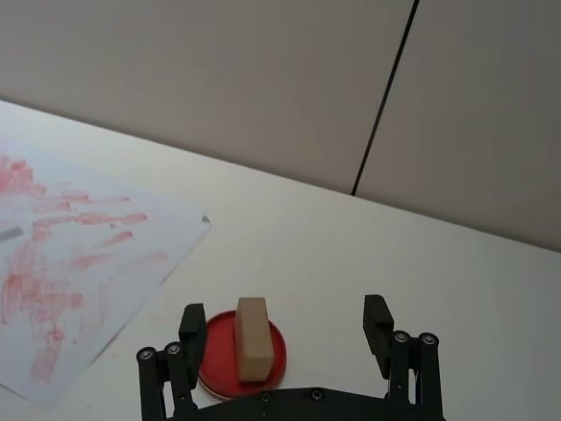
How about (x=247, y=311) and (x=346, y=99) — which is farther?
(x=346, y=99)

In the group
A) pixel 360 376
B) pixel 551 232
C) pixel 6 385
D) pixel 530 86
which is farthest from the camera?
pixel 551 232

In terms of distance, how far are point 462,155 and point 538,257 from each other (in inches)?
5.80

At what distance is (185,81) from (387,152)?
0.253 m

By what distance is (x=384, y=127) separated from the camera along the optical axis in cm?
43.1

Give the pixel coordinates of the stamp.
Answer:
(255, 339)

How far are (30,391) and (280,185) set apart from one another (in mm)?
306

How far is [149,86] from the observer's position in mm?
460

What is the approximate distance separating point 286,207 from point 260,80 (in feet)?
0.486

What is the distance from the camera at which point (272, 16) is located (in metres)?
0.395

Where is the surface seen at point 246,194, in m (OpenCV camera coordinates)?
(-0.039, -0.018, 0.426)

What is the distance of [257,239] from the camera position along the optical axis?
1.227 feet

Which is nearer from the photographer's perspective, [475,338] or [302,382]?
[302,382]

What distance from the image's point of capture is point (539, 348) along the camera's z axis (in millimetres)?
334

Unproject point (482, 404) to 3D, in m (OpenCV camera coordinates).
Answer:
(0.153, 0.147, 0.284)

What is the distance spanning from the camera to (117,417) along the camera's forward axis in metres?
0.228

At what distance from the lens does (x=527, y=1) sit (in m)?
0.348

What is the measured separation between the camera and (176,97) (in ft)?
1.510
